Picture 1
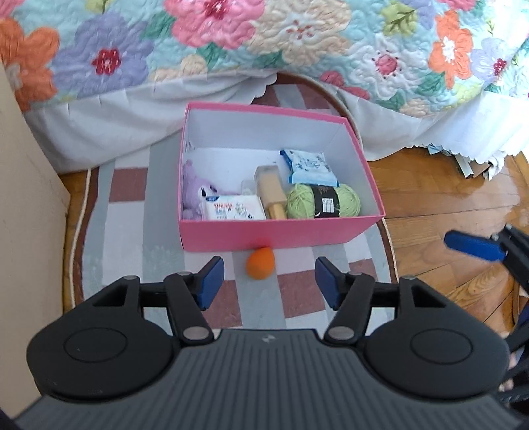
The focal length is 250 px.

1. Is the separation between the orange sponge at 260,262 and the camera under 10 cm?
No
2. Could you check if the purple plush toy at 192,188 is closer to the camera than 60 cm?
Yes
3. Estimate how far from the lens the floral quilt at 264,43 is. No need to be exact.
The depth at the floral quilt at 264,43 is 34 cm.
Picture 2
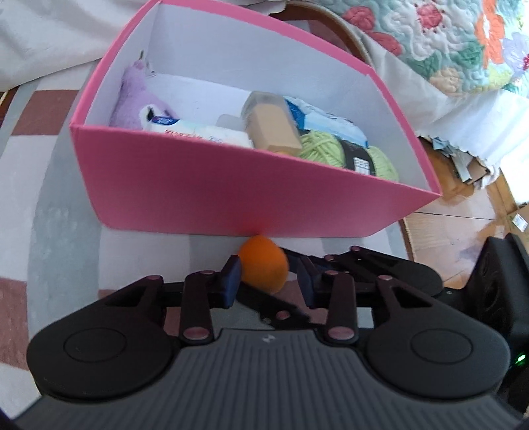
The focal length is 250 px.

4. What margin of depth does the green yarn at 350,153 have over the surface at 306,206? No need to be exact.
Seen from the camera, the green yarn at 350,153 lies further off than the surface at 306,206 by about 4 cm.
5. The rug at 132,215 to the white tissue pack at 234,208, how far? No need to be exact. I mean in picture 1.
The Euclidean distance from the rug at 132,215 to the white tissue pack at 234,208 measures 17 cm.
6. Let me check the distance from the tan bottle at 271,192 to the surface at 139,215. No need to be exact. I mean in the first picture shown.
The tan bottle at 271,192 and the surface at 139,215 sit about 21 cm from each other.
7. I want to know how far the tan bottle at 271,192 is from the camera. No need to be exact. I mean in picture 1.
The camera sees the tan bottle at 271,192 at a depth of 36 cm.
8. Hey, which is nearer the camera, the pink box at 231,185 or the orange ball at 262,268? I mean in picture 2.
Of the pink box at 231,185 and the orange ball at 262,268, the one in front from the camera's view is the pink box.
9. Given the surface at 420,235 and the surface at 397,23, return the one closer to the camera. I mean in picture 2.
Between the surface at 420,235 and the surface at 397,23, the lens is nearest to the surface at 397,23.
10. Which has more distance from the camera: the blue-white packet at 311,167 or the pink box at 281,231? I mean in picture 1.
Between the blue-white packet at 311,167 and the pink box at 281,231, the one that lies farther from the camera is the blue-white packet.
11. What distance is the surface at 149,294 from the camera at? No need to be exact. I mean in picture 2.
From where the picture was taken, the surface at 149,294 is about 8 cm away.
